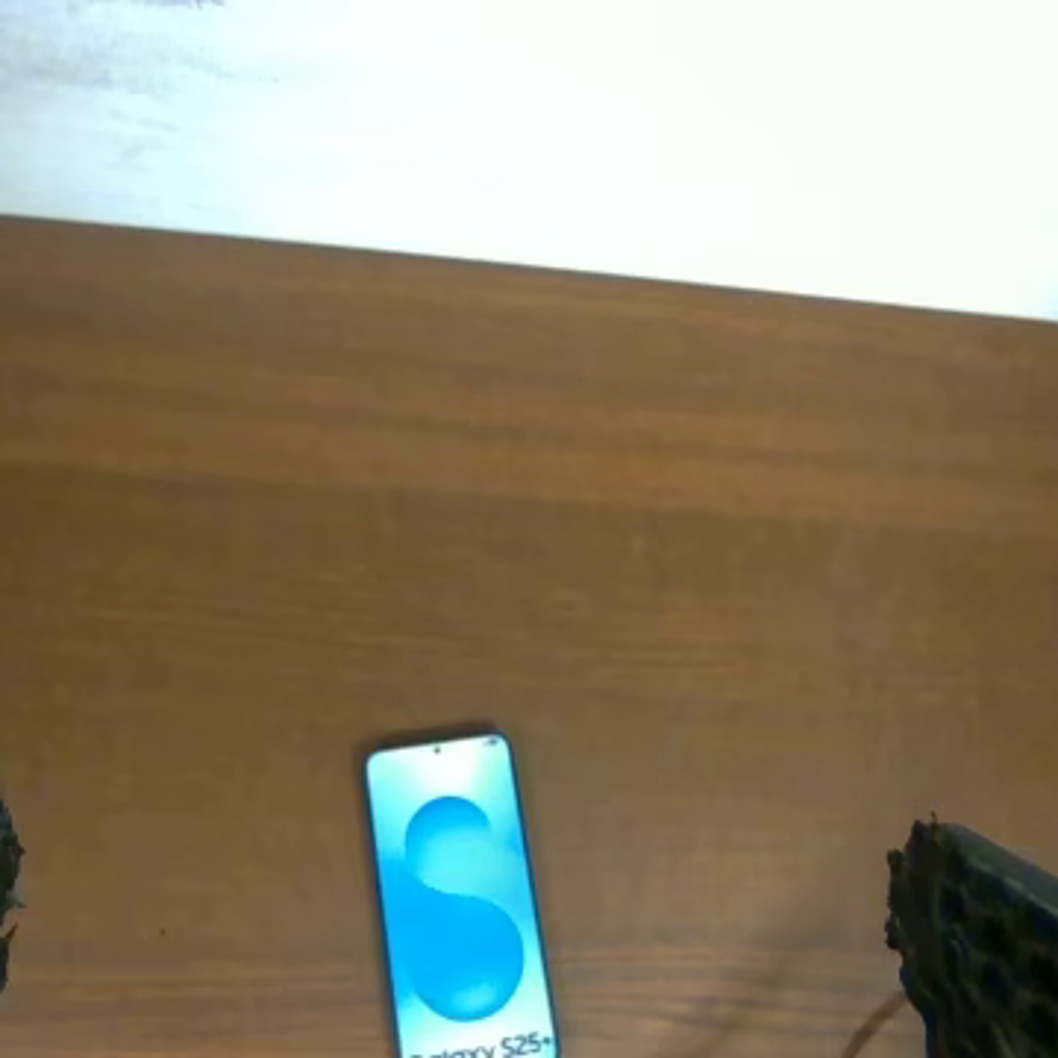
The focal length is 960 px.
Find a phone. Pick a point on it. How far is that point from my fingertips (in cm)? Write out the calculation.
Where the fingertips would meet: pixel (462, 868), depth ≈ 9.5 cm
Phone: pixel (465, 965), depth ≈ 45.1 cm
Forward = object depth − fingertip depth = 45.1 − 9.5 = 35.6 cm
Right of the fingertips ≈ -0.2 cm
Down from the fingertips ≈ 17.2 cm
Total distance = √(forward² + right² + down²) = √(35.6² + (-0.2)² + 17.2²) = 39.5 cm
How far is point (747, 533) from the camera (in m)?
0.54
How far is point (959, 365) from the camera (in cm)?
59.5
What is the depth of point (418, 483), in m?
0.53
